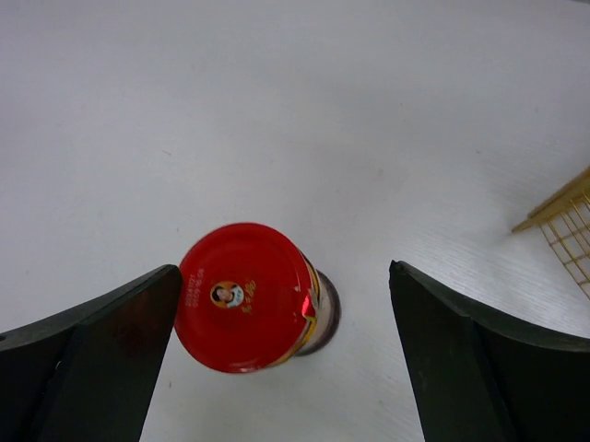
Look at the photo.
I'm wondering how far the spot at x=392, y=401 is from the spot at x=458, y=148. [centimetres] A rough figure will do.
20 centimetres.
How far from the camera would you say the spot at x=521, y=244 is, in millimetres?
263 millimetres.
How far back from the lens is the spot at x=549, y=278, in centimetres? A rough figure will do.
25 centimetres.
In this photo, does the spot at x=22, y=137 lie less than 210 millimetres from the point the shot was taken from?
No.
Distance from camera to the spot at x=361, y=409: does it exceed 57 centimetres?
No.
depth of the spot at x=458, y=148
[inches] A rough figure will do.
12 inches.
